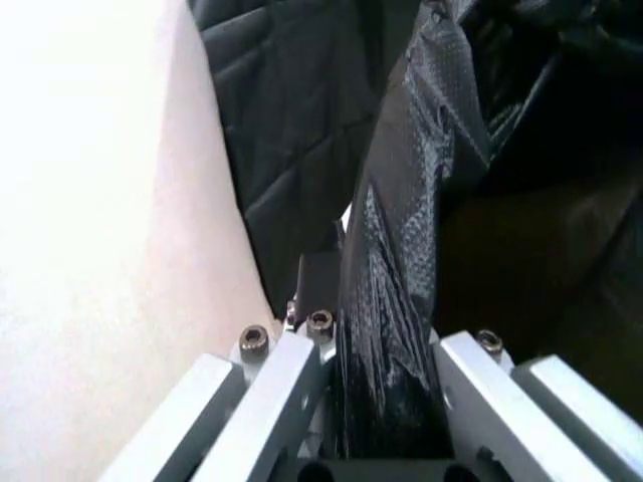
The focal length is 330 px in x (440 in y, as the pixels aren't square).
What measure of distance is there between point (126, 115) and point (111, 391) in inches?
9.21

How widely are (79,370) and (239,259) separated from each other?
0.189 m

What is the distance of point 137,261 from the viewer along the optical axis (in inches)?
13.38

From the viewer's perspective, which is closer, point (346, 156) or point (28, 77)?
point (28, 77)

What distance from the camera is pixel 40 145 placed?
0.278 metres

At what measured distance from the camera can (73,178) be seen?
0.967ft

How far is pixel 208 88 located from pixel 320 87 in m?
0.119

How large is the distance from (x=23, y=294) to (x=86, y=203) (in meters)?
0.088

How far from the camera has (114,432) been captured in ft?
1.263

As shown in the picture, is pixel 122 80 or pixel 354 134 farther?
pixel 354 134

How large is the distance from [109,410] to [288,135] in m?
0.315

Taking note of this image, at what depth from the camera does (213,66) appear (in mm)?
262

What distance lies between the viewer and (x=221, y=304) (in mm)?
400

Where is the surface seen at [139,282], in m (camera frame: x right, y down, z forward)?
(-0.193, 0.033, 0.347)

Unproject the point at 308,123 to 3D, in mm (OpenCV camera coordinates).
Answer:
(-11, -99, 360)

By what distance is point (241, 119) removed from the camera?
0.291 meters

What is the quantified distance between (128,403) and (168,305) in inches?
4.14

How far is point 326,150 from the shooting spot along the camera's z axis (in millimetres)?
383

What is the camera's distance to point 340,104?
1.250 feet

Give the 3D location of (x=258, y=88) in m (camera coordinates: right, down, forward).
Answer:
(-0.056, -0.106, 0.299)

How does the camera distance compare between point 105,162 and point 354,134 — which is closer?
point 105,162
